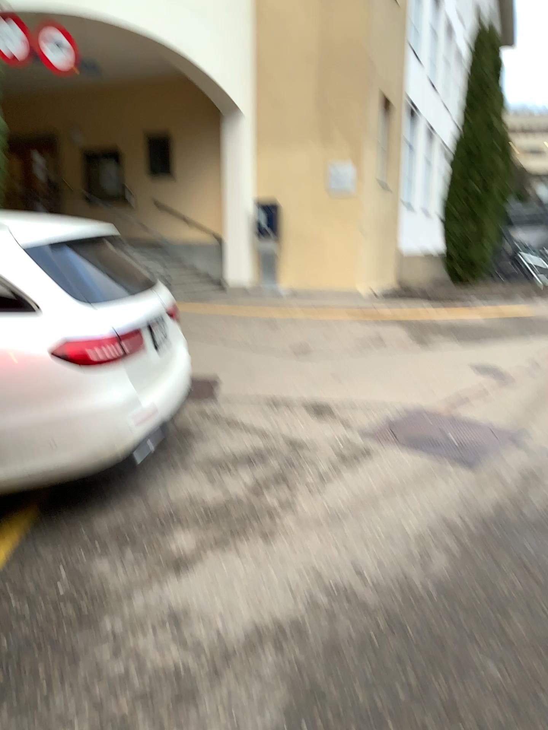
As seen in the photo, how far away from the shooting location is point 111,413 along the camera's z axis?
2635mm

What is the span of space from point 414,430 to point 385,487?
31.4 inches

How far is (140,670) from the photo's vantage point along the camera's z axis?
194cm

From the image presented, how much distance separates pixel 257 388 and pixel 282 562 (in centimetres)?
232

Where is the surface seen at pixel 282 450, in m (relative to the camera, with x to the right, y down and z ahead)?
(0.06, 0.58, 3.76)

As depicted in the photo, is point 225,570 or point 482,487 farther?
point 482,487

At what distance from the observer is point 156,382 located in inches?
121

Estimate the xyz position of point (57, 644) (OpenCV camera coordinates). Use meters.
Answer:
(-0.73, 0.98, 2.06)

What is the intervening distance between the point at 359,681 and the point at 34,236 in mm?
2222

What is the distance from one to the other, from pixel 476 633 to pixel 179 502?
1534 mm

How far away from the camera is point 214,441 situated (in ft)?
12.6

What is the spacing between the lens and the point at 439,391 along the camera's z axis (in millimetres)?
4707

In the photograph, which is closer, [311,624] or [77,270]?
[311,624]

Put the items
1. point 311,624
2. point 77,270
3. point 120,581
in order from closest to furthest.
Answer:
point 311,624 < point 120,581 < point 77,270

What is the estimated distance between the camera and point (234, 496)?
317 centimetres

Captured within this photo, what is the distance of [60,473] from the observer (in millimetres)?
2625

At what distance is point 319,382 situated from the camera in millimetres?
4914

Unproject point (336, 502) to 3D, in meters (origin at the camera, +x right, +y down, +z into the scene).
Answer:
(0.33, 0.76, 3.16)

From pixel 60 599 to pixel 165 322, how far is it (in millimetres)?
1597

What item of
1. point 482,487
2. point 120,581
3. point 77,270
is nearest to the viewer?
point 120,581

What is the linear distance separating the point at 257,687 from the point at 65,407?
1347 mm

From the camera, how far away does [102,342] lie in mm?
2678
